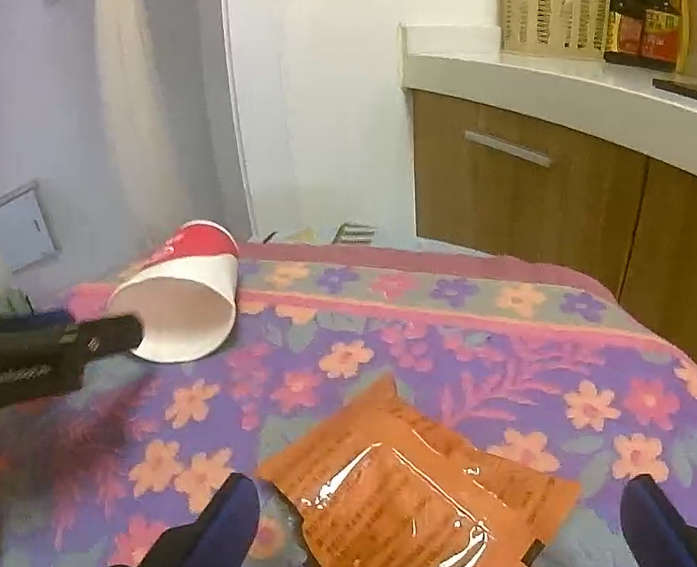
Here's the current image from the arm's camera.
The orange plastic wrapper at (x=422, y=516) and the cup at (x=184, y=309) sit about 0.175 m from each other.
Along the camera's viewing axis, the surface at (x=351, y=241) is 0.353 m out.
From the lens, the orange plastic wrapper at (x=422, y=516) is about 0.132 m away.
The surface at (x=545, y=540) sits 0.129 m from the camera.
